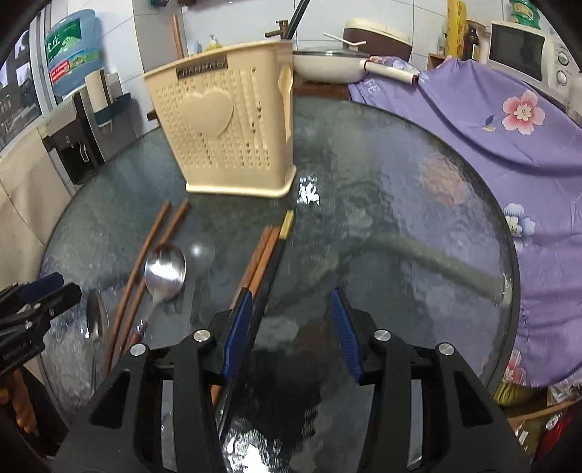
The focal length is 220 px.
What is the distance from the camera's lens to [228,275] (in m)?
0.179

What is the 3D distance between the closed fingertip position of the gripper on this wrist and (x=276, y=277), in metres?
0.048

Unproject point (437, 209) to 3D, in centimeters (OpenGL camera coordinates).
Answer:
(17.0, 2.9, -21.7)

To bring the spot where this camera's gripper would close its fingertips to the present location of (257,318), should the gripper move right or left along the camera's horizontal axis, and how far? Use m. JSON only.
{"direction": "left", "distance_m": 0.025}

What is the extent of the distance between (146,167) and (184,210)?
19.5cm

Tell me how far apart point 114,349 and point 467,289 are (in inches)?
12.41

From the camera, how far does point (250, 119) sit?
6.92 inches

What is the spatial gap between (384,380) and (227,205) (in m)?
0.222

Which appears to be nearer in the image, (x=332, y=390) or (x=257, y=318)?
(x=332, y=390)

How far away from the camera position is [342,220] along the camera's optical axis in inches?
8.39

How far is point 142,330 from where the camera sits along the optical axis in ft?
0.460

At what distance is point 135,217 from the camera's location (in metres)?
0.241

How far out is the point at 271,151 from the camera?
20.0cm

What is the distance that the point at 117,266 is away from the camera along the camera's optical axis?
190mm

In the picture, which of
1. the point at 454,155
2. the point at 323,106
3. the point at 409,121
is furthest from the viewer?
the point at 323,106

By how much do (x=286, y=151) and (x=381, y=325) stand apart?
0.182 m

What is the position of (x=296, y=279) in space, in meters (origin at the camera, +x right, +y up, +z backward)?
(0.004, -0.035, -0.174)

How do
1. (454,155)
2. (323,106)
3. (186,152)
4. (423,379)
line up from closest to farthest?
(423,379) → (186,152) → (454,155) → (323,106)

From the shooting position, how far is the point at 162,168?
320mm

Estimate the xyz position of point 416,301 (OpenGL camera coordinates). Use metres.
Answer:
(0.100, -0.053, -0.152)

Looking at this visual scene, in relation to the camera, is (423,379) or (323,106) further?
(323,106)

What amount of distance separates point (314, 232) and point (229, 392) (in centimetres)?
15.1

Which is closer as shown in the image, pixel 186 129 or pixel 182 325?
pixel 182 325

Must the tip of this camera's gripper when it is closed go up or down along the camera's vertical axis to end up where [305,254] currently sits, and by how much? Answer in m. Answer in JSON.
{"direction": "up", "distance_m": 0.020}

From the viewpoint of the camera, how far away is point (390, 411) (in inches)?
1.62

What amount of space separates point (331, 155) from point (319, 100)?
0.308 metres

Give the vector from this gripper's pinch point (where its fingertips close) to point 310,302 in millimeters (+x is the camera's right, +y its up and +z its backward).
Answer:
(14, -14, -31)
